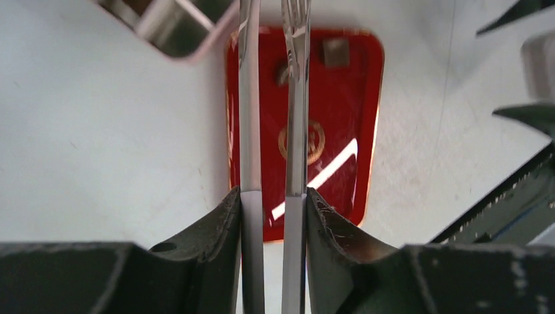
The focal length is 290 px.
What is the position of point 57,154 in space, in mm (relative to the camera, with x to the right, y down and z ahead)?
(-220, -3, 285)

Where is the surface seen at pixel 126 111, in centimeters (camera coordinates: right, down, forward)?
(-15.1, -4.6, 28.7)

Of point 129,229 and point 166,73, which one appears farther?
point 129,229

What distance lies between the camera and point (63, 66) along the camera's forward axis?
265 millimetres

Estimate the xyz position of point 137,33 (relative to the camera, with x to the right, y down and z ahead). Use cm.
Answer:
(-11.1, -9.8, 22.6)

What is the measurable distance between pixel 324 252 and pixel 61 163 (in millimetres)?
314

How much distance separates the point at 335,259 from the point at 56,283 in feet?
0.16

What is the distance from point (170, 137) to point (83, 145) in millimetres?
85

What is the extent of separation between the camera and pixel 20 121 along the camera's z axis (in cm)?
27.1

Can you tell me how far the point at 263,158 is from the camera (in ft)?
1.08

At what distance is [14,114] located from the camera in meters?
0.27

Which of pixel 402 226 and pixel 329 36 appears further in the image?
pixel 402 226

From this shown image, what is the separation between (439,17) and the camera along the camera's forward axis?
32.3 centimetres

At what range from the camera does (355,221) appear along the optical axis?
36.9 cm

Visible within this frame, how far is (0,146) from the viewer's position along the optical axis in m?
0.27

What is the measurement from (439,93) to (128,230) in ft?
1.33

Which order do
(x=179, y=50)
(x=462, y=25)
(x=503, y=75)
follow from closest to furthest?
1. (x=179, y=50)
2. (x=462, y=25)
3. (x=503, y=75)

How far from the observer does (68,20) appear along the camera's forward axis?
0.839ft

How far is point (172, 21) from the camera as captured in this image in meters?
0.23

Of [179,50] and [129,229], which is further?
[129,229]

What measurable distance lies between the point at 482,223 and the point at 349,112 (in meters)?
0.29

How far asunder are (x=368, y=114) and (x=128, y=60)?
0.26 meters

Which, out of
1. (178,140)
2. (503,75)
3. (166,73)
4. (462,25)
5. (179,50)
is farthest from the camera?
(503,75)
